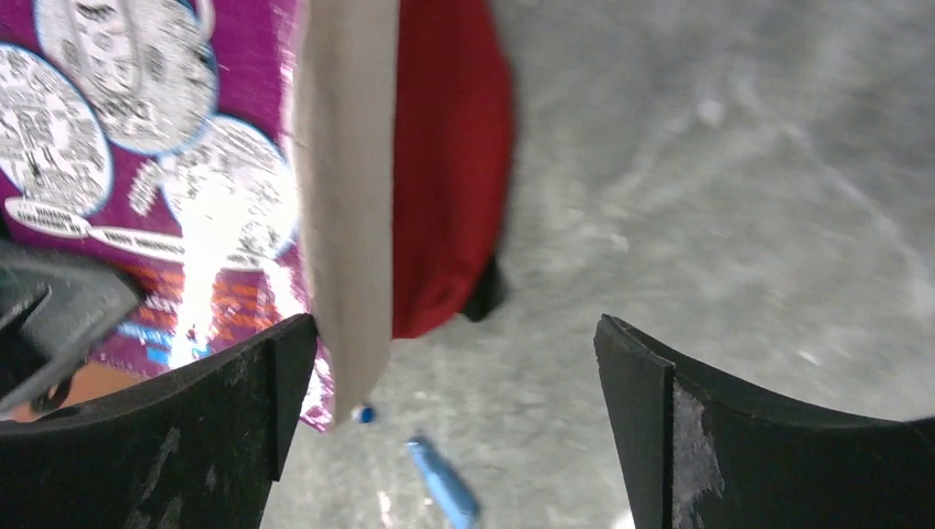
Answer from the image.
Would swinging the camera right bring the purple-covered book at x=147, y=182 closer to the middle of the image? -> No
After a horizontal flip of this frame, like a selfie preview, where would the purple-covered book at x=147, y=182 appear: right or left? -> Right
